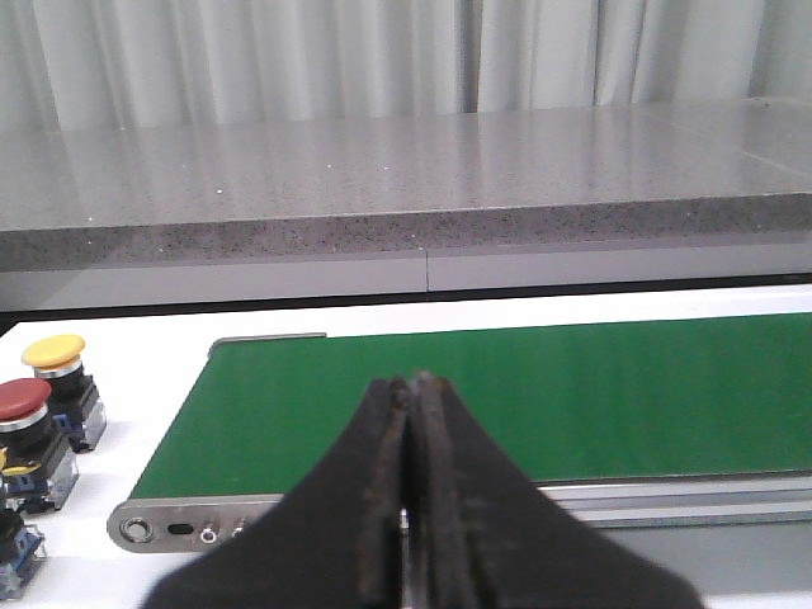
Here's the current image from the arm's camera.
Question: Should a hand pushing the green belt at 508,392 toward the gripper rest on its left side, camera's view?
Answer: no

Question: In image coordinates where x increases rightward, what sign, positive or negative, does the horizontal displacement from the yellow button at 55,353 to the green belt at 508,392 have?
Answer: positive

